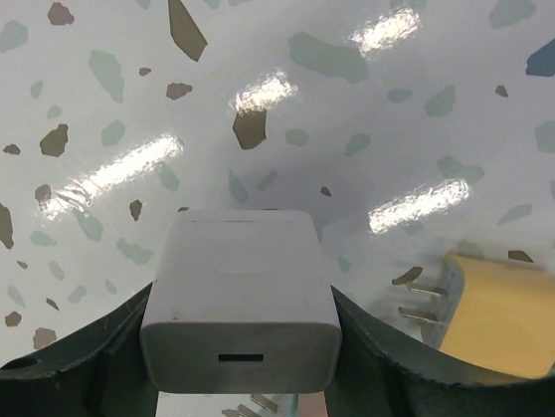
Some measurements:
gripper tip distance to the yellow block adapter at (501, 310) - 9.7 cm
